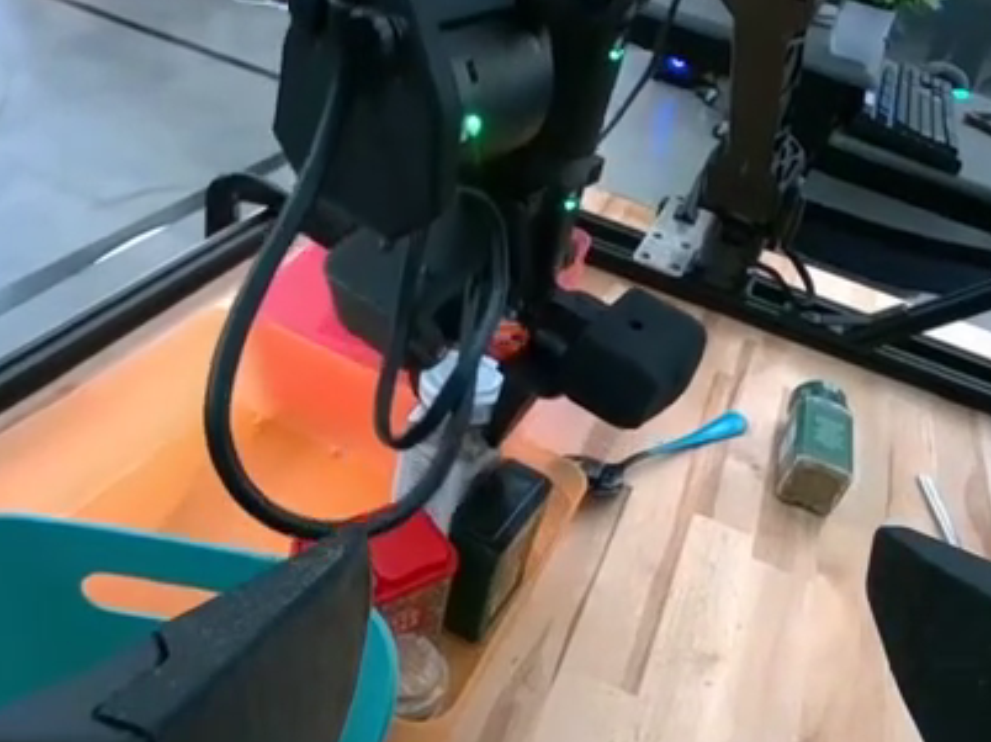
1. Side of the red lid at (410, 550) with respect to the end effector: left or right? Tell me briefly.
Confirmed: left.
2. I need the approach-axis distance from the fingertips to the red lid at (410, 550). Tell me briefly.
Estimated 21.6 centimeters.
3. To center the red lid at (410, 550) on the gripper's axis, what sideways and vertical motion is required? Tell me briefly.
Move the gripper 7.3 centimeters left and 11.9 centimeters down.
